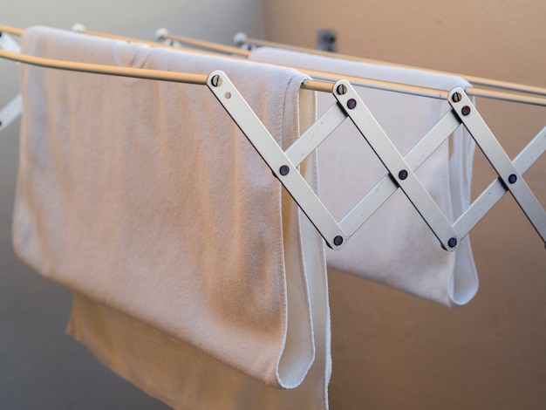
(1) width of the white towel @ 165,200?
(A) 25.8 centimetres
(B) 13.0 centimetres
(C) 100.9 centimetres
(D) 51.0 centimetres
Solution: D
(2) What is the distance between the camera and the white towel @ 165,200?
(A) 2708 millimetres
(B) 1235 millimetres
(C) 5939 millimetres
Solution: B
